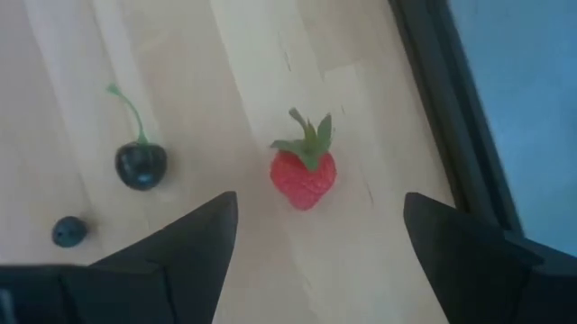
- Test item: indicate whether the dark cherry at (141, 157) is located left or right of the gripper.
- Left, as far as I can tell.
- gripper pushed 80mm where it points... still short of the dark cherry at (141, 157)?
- no
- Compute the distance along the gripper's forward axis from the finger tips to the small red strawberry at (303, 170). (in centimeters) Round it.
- Something like 3cm.
